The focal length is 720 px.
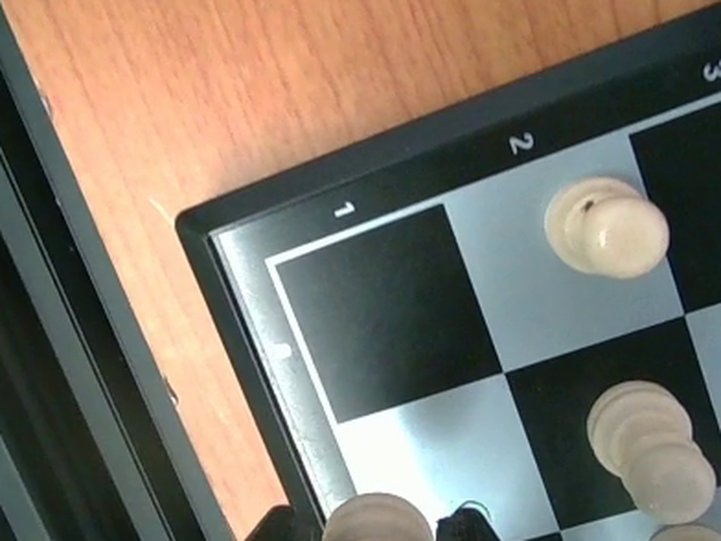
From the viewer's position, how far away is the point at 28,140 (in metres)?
0.18

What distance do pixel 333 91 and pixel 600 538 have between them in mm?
96

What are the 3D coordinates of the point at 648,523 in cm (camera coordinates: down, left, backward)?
(4.5, -5.1, -12.6)

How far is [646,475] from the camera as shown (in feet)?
0.33

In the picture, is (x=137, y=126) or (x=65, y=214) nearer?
(x=137, y=126)

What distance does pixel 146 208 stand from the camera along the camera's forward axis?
14.7 cm

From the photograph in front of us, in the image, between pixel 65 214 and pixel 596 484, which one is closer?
pixel 596 484

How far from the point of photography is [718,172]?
0.376 feet

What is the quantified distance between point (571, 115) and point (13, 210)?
0.13 meters

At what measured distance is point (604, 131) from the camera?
0.12 m

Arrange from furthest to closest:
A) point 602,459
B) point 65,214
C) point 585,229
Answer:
point 65,214, point 602,459, point 585,229

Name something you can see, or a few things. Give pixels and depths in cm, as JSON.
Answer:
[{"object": "glossy black-and-white checkered board", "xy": [389, 313], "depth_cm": 12.6}]

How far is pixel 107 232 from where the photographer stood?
149mm

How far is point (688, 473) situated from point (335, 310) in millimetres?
62

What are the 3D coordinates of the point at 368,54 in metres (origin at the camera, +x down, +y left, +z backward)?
(-0.040, -0.002, -0.135)

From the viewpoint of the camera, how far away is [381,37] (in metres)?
0.14

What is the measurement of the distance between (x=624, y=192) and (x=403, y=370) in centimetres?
4.8

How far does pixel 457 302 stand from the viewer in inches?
4.89
